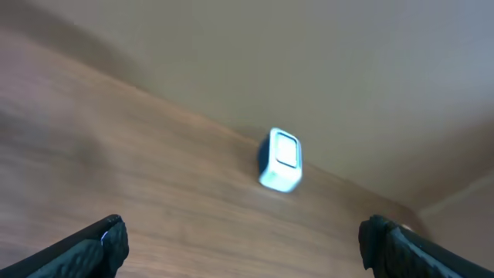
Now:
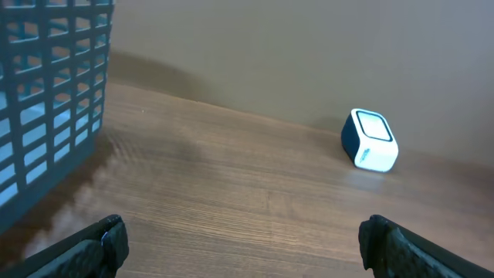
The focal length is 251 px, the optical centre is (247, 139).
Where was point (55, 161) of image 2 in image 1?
out of view
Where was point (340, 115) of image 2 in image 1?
[265, 128]
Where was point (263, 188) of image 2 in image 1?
[163, 206]
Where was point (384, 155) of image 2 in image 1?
[288, 180]
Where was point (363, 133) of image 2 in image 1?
[275, 156]
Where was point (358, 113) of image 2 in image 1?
[277, 134]
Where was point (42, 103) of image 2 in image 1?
out of view
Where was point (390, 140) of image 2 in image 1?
[295, 166]
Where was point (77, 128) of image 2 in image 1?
out of view
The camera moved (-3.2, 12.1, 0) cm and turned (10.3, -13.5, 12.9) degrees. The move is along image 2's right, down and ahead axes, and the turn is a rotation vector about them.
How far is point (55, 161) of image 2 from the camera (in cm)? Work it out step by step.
In image 1: out of view, so can't triangulate
Depth ≈ 26.9 cm
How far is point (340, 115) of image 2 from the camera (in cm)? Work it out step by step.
In image 1: (265, 128)
Lens distortion: small
Corrected for the turn = (265, 128) rotated by (-10.3, 13.5, -12.9) degrees = (329, 163)
Shift in y = 163 − 115 = 48 px
Pixels from centre = 163 − 139 = 24 px
Depth = (focal length × move down − pixels from centre × move ahead) / shift = (251 × 12.1 − 24 × 0) / 48 = (3037.1 − 0) / 48 = 3037.1 / 48 = 63.3 cm
